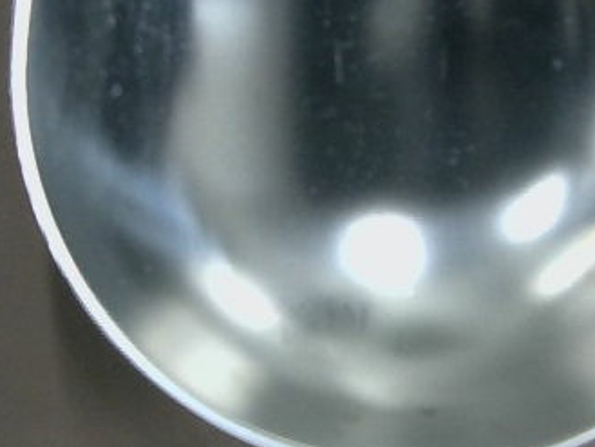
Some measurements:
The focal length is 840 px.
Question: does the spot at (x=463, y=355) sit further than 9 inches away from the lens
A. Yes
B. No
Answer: B.

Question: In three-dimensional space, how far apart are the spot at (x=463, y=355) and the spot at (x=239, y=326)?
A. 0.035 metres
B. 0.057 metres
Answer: A.

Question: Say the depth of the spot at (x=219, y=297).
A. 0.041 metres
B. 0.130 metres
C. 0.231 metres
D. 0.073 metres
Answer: B.

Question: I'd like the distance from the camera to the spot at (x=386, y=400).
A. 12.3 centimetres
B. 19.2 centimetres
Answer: A.

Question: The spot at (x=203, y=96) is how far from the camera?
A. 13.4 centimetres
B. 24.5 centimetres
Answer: A.

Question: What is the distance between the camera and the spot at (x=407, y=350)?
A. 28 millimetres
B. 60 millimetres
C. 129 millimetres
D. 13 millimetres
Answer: C.

